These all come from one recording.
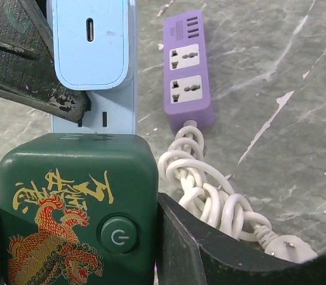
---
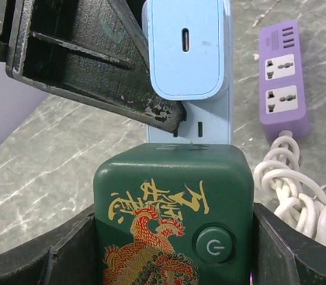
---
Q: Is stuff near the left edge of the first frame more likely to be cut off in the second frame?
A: No.
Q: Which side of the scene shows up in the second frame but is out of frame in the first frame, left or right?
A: Left.
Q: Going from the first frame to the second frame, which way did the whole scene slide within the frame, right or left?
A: Right.
